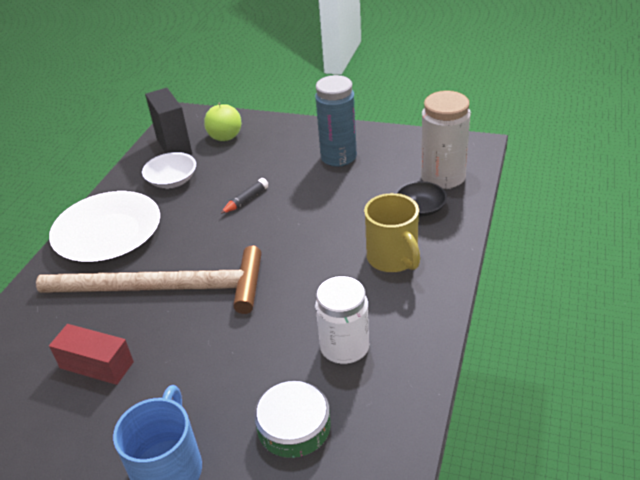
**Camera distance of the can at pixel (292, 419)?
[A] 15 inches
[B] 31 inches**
B

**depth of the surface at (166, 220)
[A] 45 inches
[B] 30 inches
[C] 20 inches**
A

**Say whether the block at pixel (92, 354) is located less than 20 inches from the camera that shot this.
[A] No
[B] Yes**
A

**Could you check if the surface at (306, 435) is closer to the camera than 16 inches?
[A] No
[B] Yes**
A

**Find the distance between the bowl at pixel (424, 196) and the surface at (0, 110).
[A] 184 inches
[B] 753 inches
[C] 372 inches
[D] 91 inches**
D

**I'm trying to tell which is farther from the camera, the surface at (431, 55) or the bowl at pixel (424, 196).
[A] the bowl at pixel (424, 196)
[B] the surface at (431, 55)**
B

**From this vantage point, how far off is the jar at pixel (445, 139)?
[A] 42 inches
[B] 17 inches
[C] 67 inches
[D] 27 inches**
A

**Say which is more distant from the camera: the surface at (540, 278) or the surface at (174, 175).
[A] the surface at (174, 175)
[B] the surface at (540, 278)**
B

